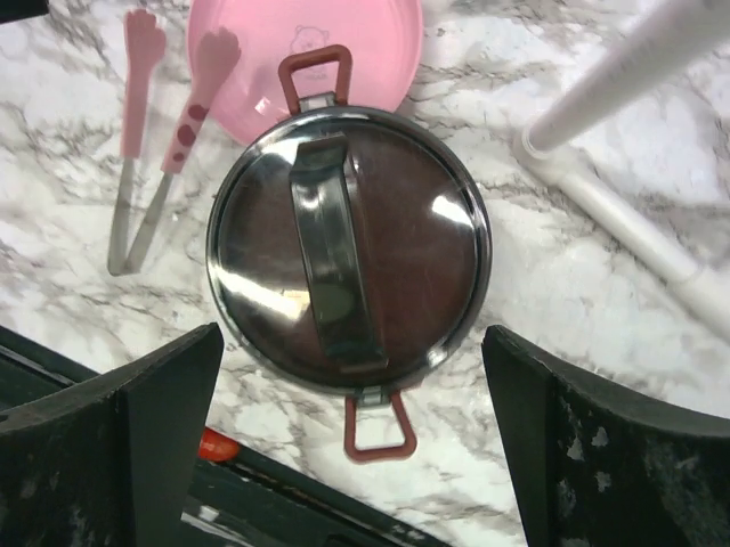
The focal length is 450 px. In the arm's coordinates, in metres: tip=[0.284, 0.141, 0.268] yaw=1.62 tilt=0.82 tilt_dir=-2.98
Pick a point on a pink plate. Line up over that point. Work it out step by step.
Pink plate: pixel (381, 31)
Going straight down, the gripper lands at: (366, 318)
Gap right in the image: about -0.009 m (measured parallel to the ground, though from here the point appears right of the landing spot)
Gap up in the image: about 0.217 m
Image right, in the arm's axes = (cos(yaw), sin(yaw)) = (cos(1.62), sin(1.62)) = (-0.049, 0.999)
Image up, in the arm's axes = (-sin(yaw), cos(yaw)) = (-0.999, -0.049)
Move = gap right * image right + gap up * image up = -0.009 * (-0.049, 0.999) + 0.217 * (-0.999, -0.049) = (-0.216, -0.020) m
Goal = tip + move = (0.284, 0.141) + (-0.216, -0.020) = (0.068, 0.121) m
Distance to move = sqrt((-0.216)^2 + (-0.020)^2) = 0.217 m
Lined up before moving (within 0.02 m)? 0.217 >= 0.02, so no
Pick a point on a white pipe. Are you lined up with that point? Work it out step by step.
White pipe: pixel (682, 29)
Going straight down, the gripper lands at: (366, 318)
Gap right in the image: about 0.110 m
Gap up in the image: about 0.100 m
Image right, in the arm's axes = (cos(yaw), sin(yaw)) = (cos(1.62), sin(1.62)) = (-0.049, 0.999)
Image up, in the arm's axes = (-sin(yaw), cos(yaw)) = (-0.999, -0.049)
Move = gap right * image right + gap up * image up = 0.110 * (-0.049, 0.999) + 0.100 * (-0.999, -0.049) = (-0.105, 0.105) m
Goal = tip + move = (0.284, 0.141) + (-0.105, 0.105) = (0.179, 0.246) m
Distance to move = sqrt((-0.105)^2 + 0.105^2) = 0.148 m
Lined up (within 0.02 m)? 0.148 >= 0.02, so no
